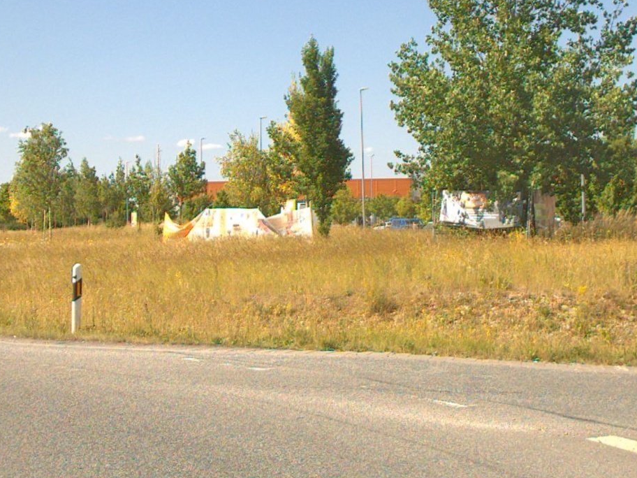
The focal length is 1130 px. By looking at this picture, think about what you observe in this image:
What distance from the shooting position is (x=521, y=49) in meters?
28.2

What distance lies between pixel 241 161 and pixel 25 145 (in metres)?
15.2

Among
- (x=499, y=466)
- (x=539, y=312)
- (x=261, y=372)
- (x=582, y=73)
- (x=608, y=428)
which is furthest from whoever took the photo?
(x=582, y=73)

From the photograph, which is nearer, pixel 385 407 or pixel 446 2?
pixel 385 407

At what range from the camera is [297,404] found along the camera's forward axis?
30.5 ft

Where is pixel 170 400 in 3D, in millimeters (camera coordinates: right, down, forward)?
(-1256, 1304, 9597)

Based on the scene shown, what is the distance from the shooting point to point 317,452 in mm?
7406

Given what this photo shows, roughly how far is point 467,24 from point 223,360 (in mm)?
19825

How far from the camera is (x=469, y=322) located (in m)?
16.5

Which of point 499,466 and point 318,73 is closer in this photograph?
point 499,466

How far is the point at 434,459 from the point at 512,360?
219 inches

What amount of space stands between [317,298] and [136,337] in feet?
13.9

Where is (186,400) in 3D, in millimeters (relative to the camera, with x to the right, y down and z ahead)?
(-1111, 1290, 9493)

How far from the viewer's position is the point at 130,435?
795 centimetres

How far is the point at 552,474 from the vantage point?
6836mm

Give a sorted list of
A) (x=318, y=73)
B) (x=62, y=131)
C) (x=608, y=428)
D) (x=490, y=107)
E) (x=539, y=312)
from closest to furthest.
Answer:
(x=608, y=428)
(x=539, y=312)
(x=490, y=107)
(x=318, y=73)
(x=62, y=131)

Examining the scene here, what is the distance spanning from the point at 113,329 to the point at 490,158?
17.1 meters

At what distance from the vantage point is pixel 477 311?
17.0 meters

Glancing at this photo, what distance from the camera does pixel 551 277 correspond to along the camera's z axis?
58.1 ft

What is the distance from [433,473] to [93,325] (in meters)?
9.72

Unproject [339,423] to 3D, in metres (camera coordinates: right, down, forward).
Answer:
(0.15, 1.30, 8.40)

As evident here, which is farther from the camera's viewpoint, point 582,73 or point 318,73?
point 318,73

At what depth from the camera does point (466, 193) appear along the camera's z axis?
31.0 m
